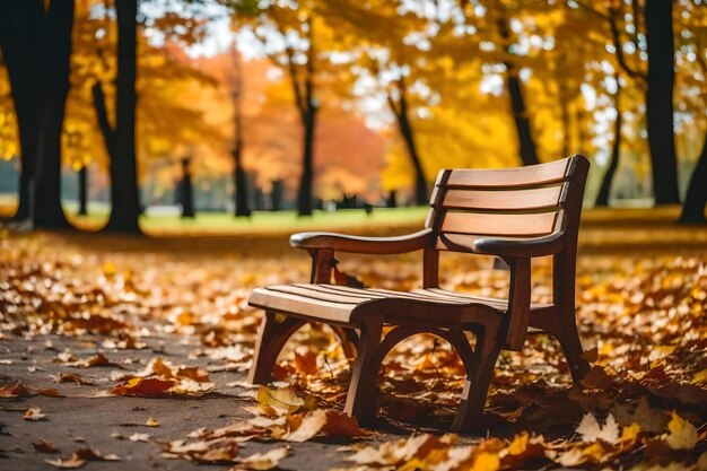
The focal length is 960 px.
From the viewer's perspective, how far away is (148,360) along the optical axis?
5.50 meters

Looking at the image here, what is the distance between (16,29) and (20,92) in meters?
1.24

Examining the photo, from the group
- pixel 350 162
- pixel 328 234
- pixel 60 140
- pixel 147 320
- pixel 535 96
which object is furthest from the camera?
pixel 350 162

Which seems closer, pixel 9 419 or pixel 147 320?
pixel 9 419

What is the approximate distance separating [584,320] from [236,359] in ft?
9.16

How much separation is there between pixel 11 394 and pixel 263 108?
31.1 metres

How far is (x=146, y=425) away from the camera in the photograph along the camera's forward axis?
3650mm

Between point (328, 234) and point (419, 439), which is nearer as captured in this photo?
point (419, 439)

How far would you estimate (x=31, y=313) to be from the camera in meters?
7.02

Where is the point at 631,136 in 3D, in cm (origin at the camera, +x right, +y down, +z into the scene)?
(934, -333, 3228)

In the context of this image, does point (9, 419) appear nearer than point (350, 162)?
Yes

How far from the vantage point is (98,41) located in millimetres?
20891

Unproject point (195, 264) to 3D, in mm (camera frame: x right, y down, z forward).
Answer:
(-2030, 378, 12406)

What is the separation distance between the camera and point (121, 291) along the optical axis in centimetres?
876

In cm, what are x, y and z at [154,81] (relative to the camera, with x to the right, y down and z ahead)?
(-545, -420, 2634)

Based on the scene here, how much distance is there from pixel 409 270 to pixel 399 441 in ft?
28.2

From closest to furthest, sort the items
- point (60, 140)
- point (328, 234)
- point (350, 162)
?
point (328, 234)
point (60, 140)
point (350, 162)

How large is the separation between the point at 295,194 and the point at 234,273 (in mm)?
50254

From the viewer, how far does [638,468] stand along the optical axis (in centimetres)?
285

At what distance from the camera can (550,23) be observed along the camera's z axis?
612 inches

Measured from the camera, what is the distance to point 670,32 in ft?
43.3

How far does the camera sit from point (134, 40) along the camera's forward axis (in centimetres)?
1781

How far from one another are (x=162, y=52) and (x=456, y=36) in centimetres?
941
